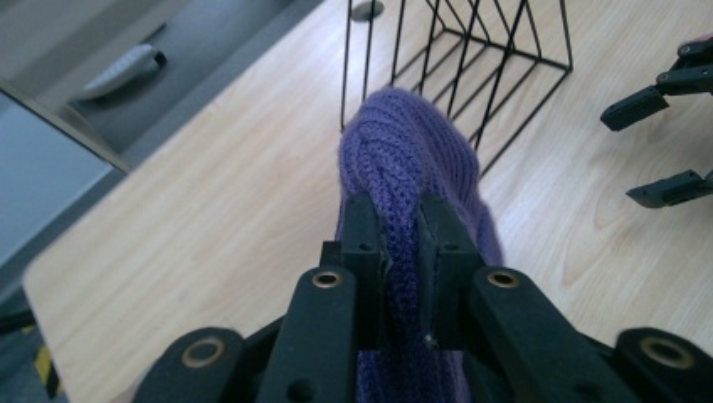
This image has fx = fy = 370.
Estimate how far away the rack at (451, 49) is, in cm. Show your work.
Physical size ~ 23.5 cm
Opposite edges: (343, 87), (557, 87)
Size in the image = 557 - 343 = 214 px
Distance from the camera = focal length * physical size / size in the image = 370 * 23.5 / 214 = 40.6 cm
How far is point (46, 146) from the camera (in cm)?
114.3
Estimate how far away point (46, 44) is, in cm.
104.9
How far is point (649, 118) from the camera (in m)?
0.324
